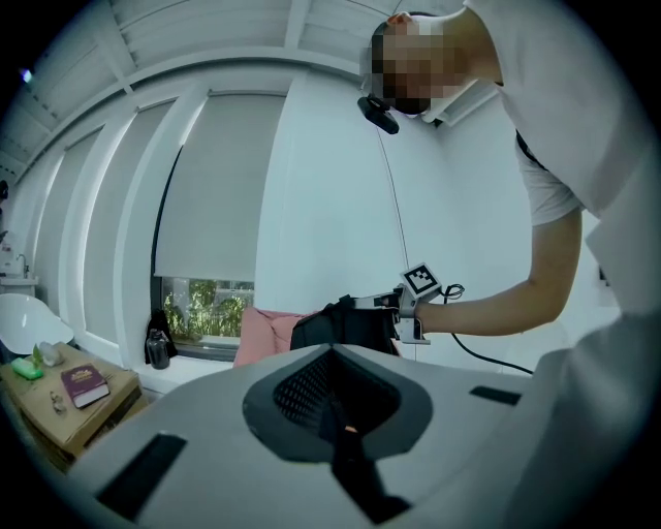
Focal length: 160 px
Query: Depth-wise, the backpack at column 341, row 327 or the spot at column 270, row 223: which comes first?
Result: backpack at column 341, row 327
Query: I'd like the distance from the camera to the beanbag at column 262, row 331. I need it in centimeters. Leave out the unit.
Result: 56.2
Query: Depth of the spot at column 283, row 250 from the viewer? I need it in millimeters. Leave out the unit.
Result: 702
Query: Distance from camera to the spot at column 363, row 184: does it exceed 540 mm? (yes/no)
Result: yes
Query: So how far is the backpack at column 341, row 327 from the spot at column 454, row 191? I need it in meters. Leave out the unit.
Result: 1.606
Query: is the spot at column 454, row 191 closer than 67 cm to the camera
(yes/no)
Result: no
